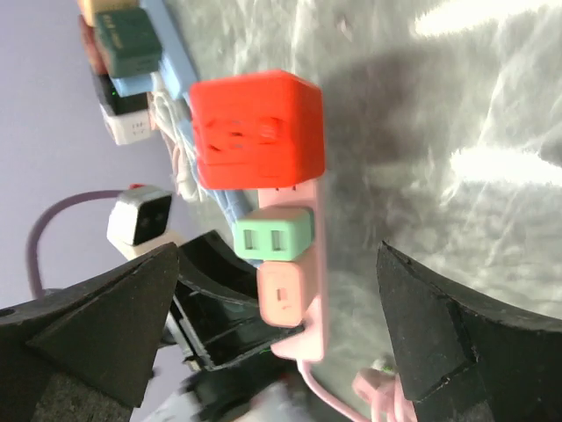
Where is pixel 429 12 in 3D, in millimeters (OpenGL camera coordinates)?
(70, 97, -169)

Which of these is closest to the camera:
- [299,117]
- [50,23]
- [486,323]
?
[486,323]

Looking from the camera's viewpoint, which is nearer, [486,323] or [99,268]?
[486,323]

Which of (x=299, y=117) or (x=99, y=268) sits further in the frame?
(x=99, y=268)

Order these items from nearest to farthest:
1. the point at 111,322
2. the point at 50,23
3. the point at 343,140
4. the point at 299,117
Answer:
the point at 111,322, the point at 299,117, the point at 343,140, the point at 50,23

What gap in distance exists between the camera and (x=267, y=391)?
1.739 ft

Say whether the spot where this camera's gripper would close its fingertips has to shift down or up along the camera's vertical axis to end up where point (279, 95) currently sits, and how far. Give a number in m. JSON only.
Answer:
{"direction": "up", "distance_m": 0.076}

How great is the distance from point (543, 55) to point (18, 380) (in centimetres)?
19.5

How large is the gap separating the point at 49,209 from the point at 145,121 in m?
0.25

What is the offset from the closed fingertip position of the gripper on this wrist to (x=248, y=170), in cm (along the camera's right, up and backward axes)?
(-1.6, 4.0, -3.7)

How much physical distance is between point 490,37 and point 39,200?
0.69 meters

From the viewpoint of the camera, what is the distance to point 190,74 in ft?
1.36

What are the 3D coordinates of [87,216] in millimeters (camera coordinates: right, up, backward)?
(-378, -14, -645)

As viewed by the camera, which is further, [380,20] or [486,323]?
[380,20]

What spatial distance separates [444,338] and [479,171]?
0.13 m

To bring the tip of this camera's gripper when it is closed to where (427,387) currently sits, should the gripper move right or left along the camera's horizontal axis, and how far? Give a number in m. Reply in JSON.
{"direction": "right", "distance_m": 0.044}

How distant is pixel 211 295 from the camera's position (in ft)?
0.86

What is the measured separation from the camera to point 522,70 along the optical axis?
14.6cm

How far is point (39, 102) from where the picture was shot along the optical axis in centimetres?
57.3

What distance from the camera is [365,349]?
343 millimetres

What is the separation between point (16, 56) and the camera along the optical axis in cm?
54.6

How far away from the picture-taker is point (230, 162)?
7.37 inches

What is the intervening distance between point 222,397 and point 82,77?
1.895 feet

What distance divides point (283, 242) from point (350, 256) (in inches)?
4.58

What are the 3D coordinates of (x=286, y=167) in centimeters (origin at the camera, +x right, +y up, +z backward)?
(-0.1, 2.2, -18.2)

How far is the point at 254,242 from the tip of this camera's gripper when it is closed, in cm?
6.2

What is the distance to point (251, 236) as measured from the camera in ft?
0.69
